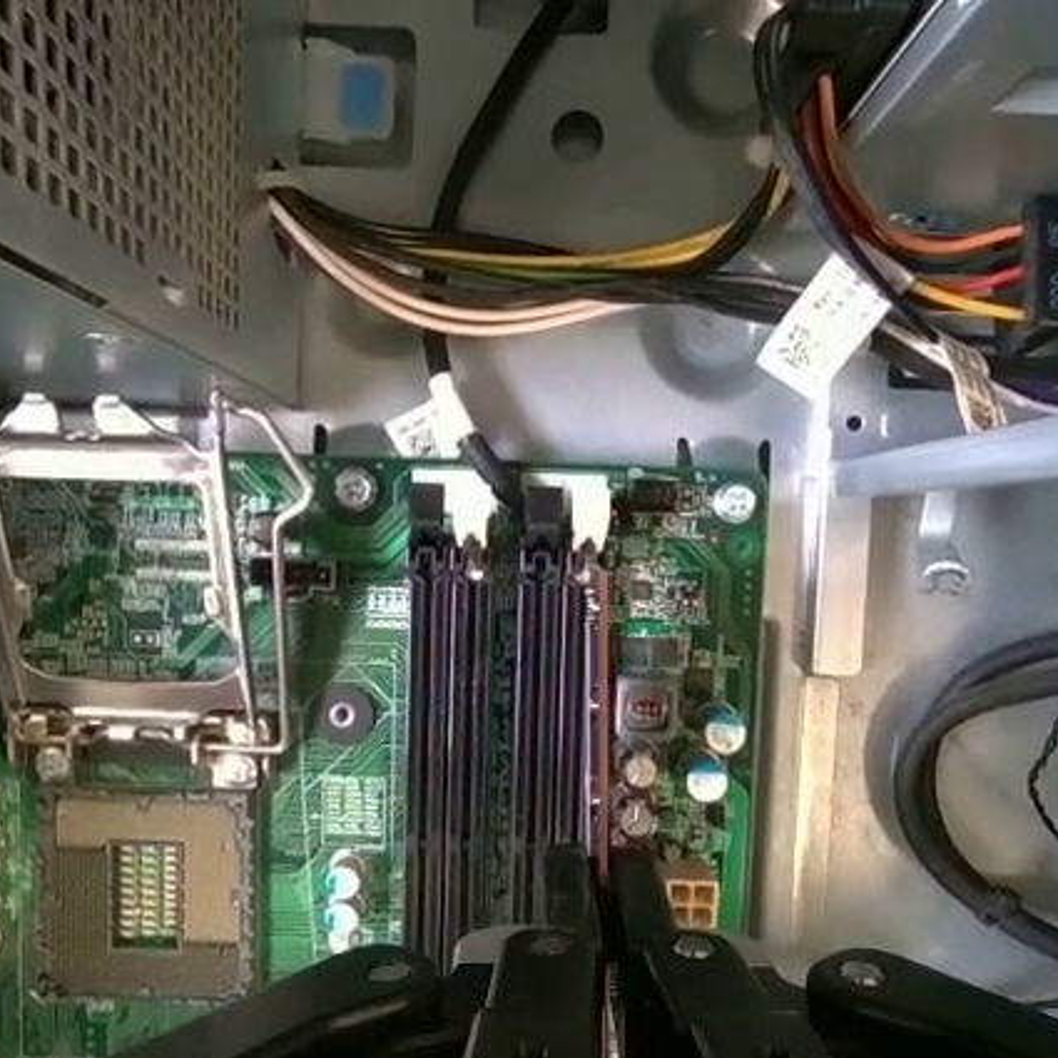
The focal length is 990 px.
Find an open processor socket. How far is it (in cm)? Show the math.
Location: (130, 887)
Endpoints: (48, 897), (250, 897)
Size in pixels = 250 - 48 = 202 px
True size ≈ 3.9 cm
Depth = focal length * true size / size in pixels = 990 * 3.9 / 202 = 19.1 cm
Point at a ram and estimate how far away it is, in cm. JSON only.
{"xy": [601, 748], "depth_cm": 18.1}
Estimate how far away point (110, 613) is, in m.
0.188
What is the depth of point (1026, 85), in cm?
12.5
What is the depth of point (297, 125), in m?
0.189
